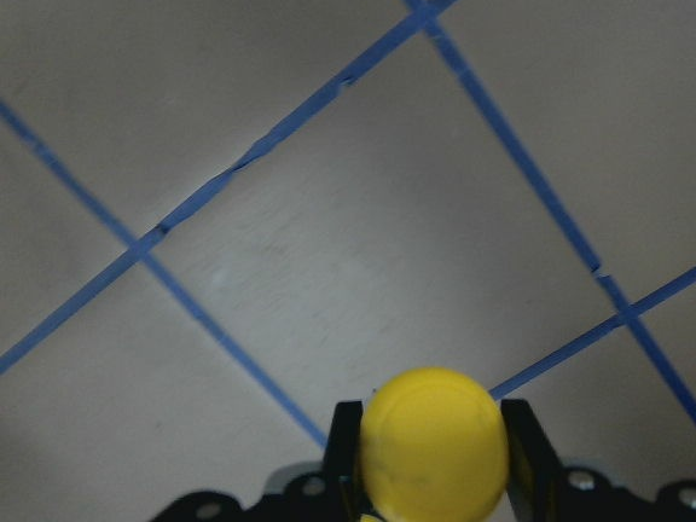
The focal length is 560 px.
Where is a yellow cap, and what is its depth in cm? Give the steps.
Pixel: (433, 440)
Opposite edges: (360, 444), (506, 444)
Apparent span = 506 - 360 = 146 px
Real span ~ 3.6 cm
Depth = focal length * real span / apparent span = 560 * 3.6 / 146 = 13.8 cm
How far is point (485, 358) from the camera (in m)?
0.40
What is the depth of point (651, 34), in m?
0.32
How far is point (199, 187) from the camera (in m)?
0.37
